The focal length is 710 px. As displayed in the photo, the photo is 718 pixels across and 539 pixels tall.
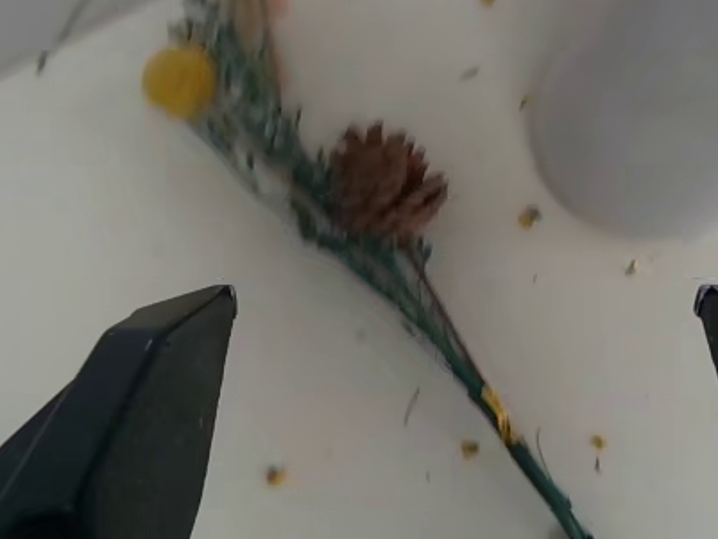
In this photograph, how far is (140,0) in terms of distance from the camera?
0.274 m

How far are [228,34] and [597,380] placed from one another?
0.588 feet

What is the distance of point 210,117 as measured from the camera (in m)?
0.254

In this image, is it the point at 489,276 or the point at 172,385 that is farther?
the point at 489,276

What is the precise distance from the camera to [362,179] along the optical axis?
229 mm

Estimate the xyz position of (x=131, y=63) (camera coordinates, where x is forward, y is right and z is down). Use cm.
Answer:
(27.0, -8.6, -7.8)

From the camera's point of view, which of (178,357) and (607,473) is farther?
(607,473)

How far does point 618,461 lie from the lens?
8.97 inches

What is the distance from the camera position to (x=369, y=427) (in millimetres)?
235

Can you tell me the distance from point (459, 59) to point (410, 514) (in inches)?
6.45

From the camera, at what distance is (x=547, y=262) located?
24.4cm

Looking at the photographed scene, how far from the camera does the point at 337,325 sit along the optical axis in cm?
24.3

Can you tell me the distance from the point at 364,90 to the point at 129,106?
88 millimetres

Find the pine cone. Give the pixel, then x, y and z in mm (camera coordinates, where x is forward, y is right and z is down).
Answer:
(382, 179), at (227, 8, -29)

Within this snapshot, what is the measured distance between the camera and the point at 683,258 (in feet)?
0.792

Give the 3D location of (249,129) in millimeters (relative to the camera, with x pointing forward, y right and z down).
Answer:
(252, -38, -50)

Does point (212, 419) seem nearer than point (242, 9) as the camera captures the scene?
Yes

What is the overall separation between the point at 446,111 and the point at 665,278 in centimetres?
9.8
